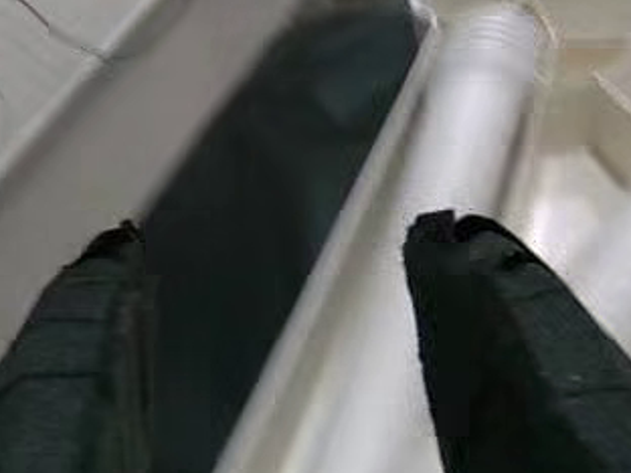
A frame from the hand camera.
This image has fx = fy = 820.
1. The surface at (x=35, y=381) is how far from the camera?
The camera is 67 mm from the surface at (x=35, y=381).
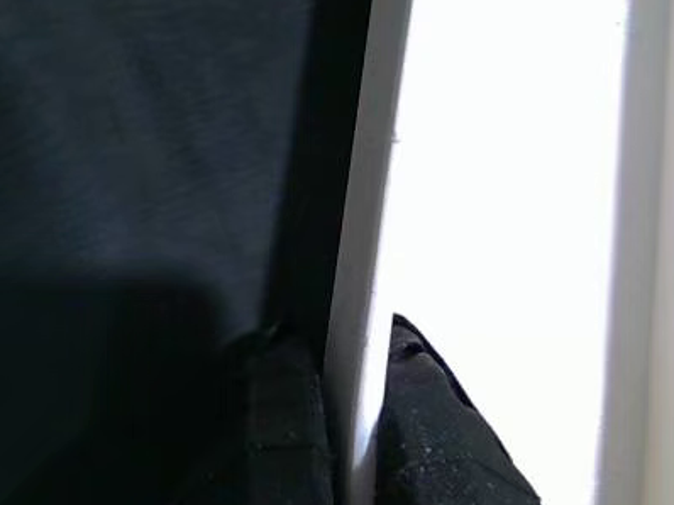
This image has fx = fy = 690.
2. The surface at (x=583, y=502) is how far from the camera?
The camera is 149 mm from the surface at (x=583, y=502).
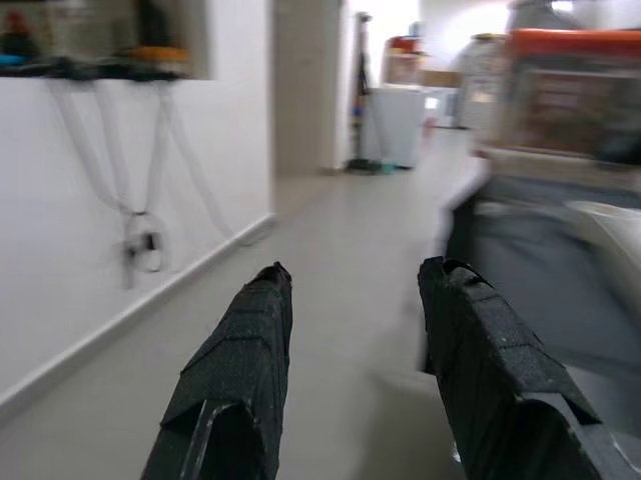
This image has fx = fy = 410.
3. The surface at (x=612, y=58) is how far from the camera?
The camera is 894 mm from the surface at (x=612, y=58).
